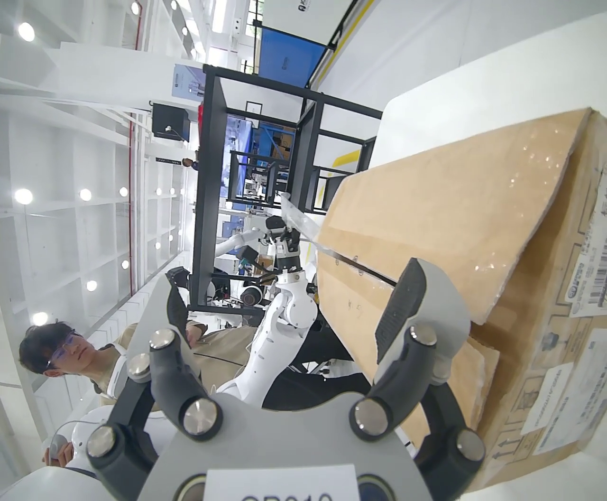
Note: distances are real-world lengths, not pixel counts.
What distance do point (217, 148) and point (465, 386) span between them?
0.972m

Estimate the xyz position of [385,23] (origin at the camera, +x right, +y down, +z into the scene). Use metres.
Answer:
(0.741, -1.886, 1.759)

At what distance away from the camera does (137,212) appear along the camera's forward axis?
16.436ft

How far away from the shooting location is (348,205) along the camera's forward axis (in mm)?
338

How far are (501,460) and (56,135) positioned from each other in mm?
5409

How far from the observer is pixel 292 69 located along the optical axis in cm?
356.0

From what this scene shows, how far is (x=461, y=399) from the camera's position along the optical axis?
0.127m

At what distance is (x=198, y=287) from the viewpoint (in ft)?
2.660

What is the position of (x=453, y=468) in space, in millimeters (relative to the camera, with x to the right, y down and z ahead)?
(44, 61, 61)

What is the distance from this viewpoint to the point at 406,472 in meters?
0.051

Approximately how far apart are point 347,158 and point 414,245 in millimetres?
2179

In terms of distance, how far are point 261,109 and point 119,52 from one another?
6.647 ft

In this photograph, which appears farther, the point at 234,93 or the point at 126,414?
the point at 234,93

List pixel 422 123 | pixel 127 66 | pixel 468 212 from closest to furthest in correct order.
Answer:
pixel 468 212 < pixel 422 123 < pixel 127 66

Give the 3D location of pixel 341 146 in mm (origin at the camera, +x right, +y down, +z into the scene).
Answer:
(461, -1072, 2358)

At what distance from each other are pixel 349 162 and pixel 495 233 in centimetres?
217.8

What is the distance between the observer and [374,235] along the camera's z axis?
24.8cm

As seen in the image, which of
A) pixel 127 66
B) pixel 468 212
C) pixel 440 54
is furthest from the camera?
pixel 127 66

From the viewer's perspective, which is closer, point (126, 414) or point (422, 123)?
point (126, 414)

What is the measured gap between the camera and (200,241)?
0.773m

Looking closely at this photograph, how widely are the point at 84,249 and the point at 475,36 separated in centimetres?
581.2

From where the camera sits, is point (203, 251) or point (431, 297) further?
point (203, 251)

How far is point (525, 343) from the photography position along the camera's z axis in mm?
117
